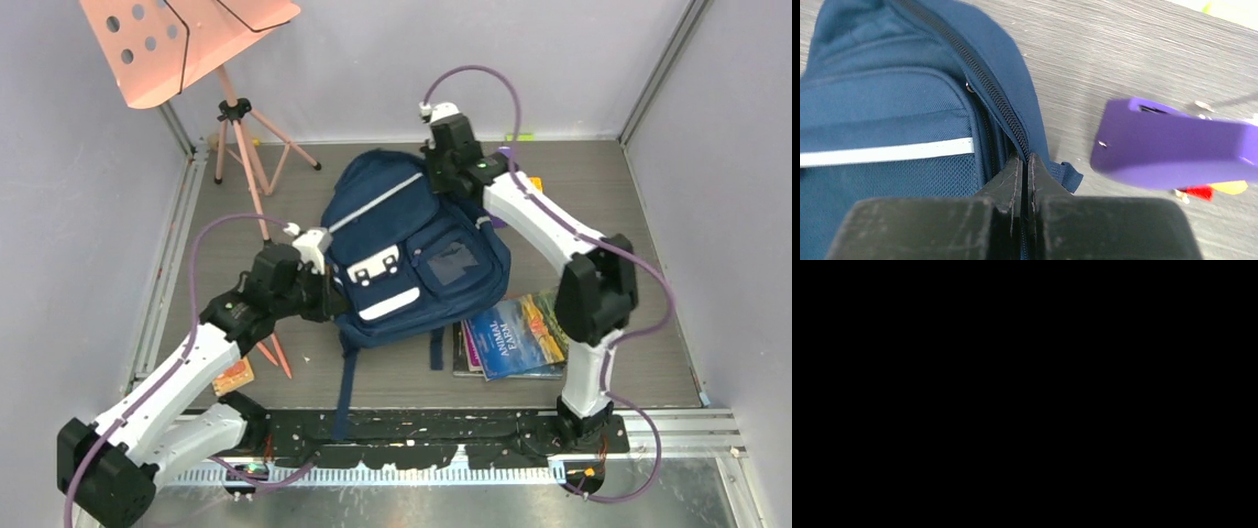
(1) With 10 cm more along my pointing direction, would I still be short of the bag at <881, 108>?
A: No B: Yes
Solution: A
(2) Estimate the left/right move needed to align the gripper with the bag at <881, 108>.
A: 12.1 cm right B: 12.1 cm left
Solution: B
